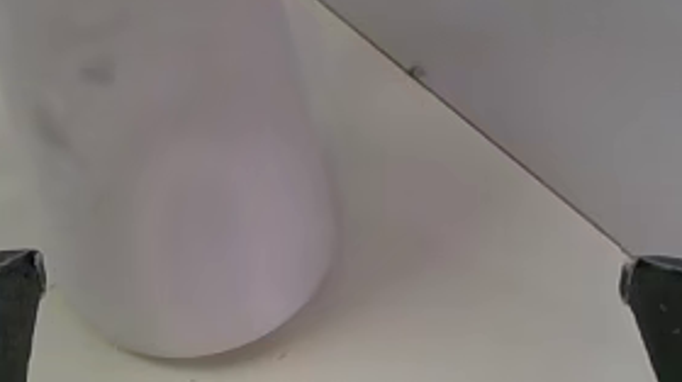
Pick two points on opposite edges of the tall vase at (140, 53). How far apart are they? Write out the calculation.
Real size ≈ 6.4 cm
Edges: (3, 89), (281, 16)
Size in pixels = sqrt((281 - 3)^2 + (89 - 16)^2) = 287 px
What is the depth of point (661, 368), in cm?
9.6
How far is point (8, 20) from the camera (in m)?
0.198
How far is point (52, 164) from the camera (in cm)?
22.2
